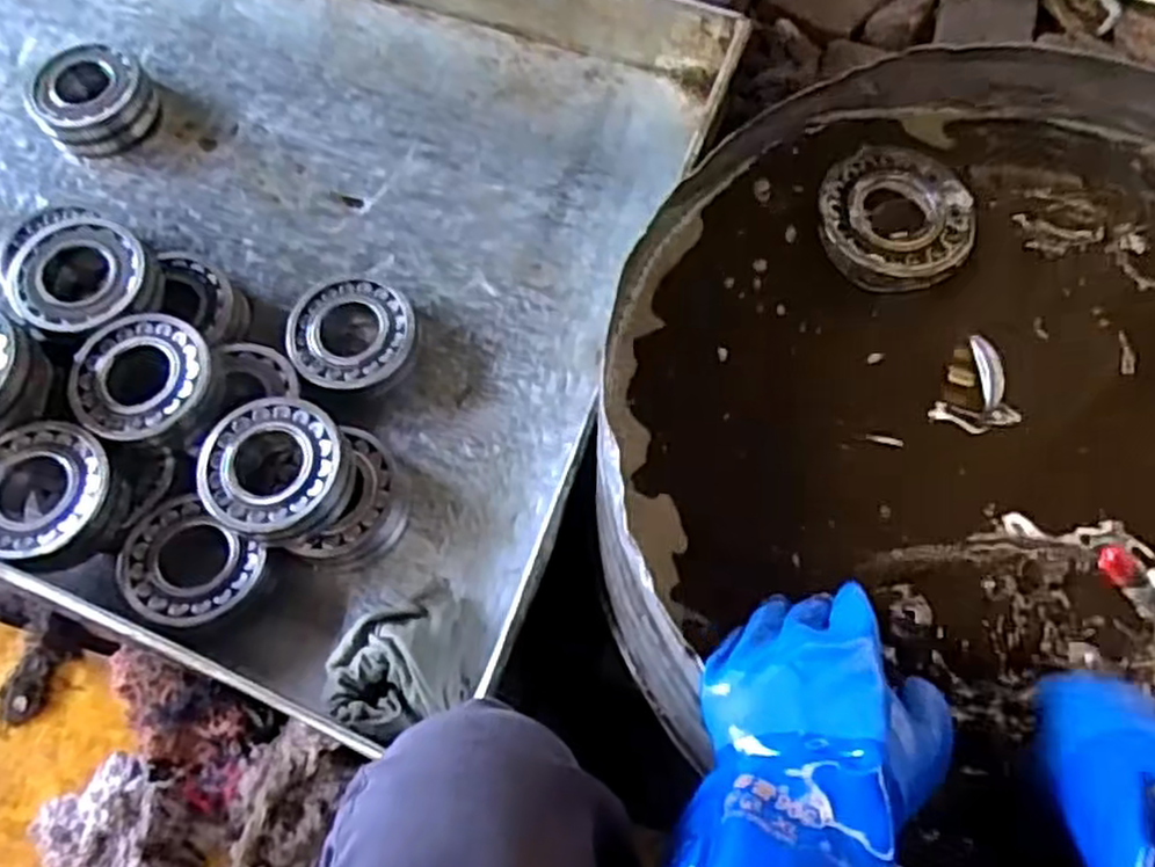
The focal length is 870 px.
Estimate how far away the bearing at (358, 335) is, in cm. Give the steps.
Opposite edges: (285, 335), (417, 335)
Physical size ≈ 11.9 cm
Size in the image = 417 - 285 = 132 px
Distance from the camera = focal length · physical size / size in the image = 870 · 11.9 / 132 = 78.4 cm
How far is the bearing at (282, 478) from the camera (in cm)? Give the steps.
Opposite edges: (195, 469), (350, 469)
Physical size ≈ 12.4 cm
Size in the image = 350 - 195 = 155 px
Distance from the camera = focal length · physical size / size in the image = 870 · 12.4 / 155 = 69.6 cm
